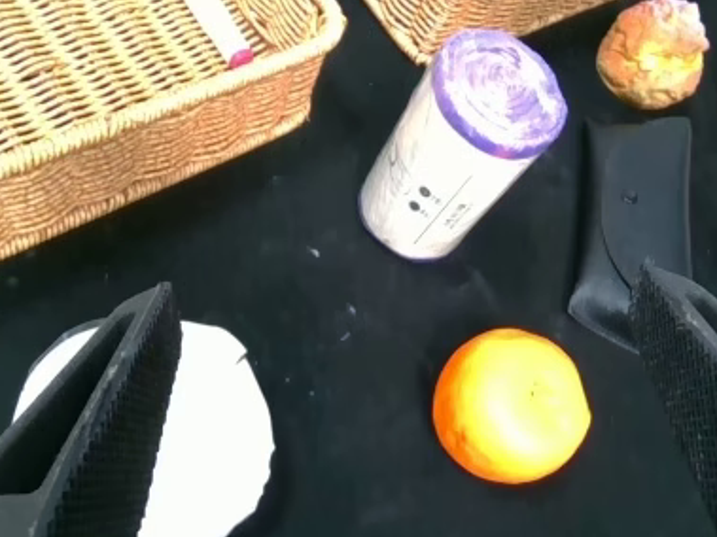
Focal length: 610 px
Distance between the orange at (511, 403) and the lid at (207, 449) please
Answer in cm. roughly 13.6 cm
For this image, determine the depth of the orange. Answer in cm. I'd say 27.9 cm.
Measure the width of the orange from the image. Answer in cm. I'd estimate 7.3 cm.
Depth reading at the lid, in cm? It's 24.8 cm away.
